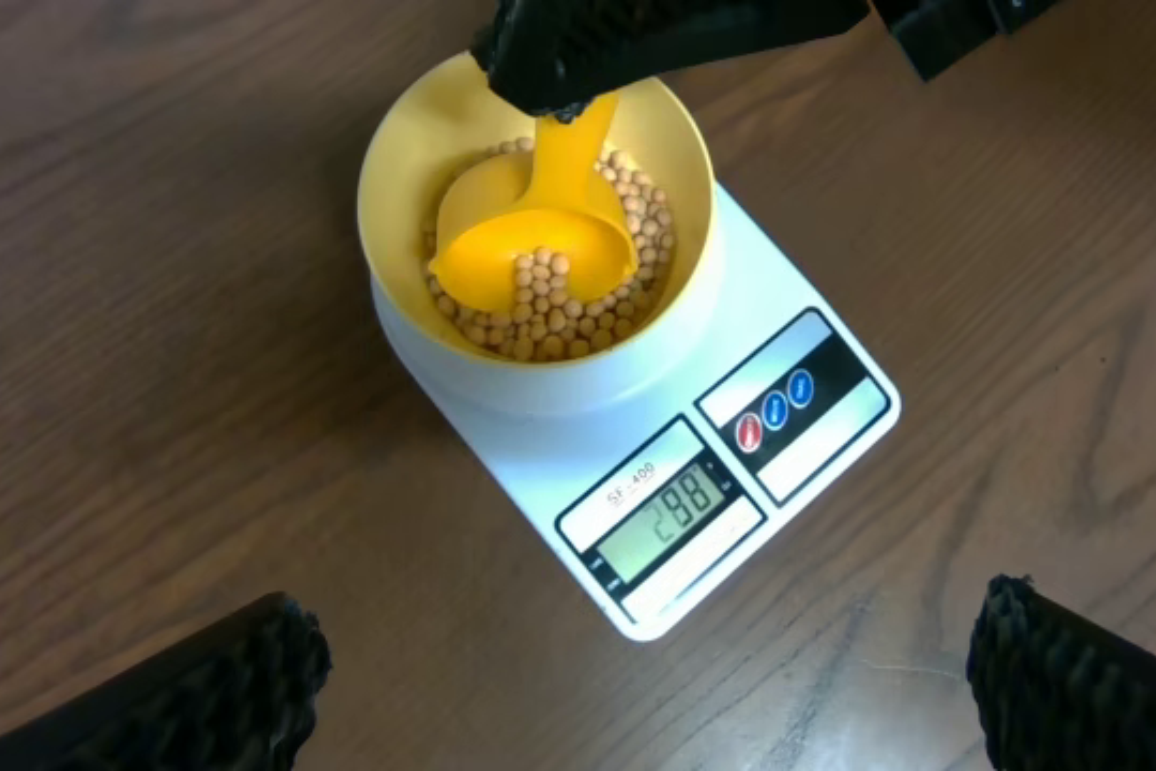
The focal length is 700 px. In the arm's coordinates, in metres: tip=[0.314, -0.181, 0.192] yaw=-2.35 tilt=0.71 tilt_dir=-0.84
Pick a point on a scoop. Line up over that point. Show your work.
Scoop: at (521, 232)
Where the gripper would land: (620, 588)
Error right in the image ≈ -0.038 m
Error up in the image ≈ 0.120 m
Image right, in the arm's axes = (cos(yaw), sin(yaw)) = (cos(-2.35), sin(-2.35)) = (-0.703, -0.711)
Image up, in the arm's axes = (-sin(yaw), cos(yaw)) = (0.711, -0.703)
Move = error right × image right + error up × image up = -0.038 × (-0.703, -0.711) + 0.120 × (0.711, -0.703) = (0.112, -0.057) m
New position = tip + move = (0.314, -0.181) + (0.112, -0.057) = (0.426, -0.238) m
Distance to move = √(0.112² + (-0.057)²) = 0.126 m
Lined up before the move (within 0.02 m)? 0.126 ≥ 0.02, so no
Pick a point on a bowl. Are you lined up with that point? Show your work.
Bowl: at (497, 382)
Where the gripper would land: (620, 588)
Error right in the image ≈ -0.044 m
Error up in the image ≈ 0.067 m
Image right, in the arm's axes = (cos(yaw), sin(yaw)) = (cos(-2.35), sin(-2.35)) = (-0.703, -0.711)
Image up, in the arm's axes = (-sin(yaw), cos(yaw)) = (0.711, -0.703)
Move = error right × image right + error up × image up = -0.044 × (-0.703, -0.711) + 0.067 × (0.711, -0.703) = (0.079, -0.016) m
New position = tip + move = (0.314, -0.181) + (0.079, -0.016) = (0.393, -0.197) m
Distance to move = √(0.079² + (-0.016)²) = 0.081 m
Lined up (within 0.02 m)? 0.081 ≥ 0.02, so no
